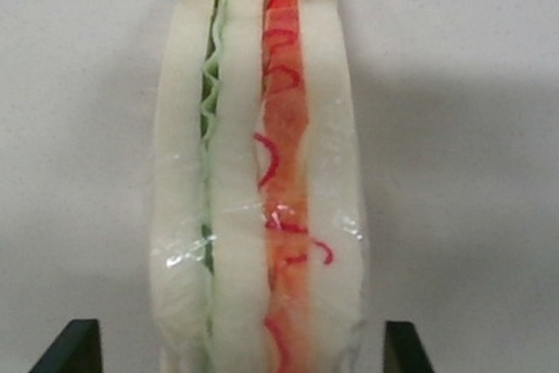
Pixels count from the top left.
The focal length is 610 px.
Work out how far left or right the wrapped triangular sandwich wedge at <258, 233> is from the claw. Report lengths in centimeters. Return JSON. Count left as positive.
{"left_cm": -0.5}
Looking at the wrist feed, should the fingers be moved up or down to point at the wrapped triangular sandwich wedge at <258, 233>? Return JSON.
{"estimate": "up"}
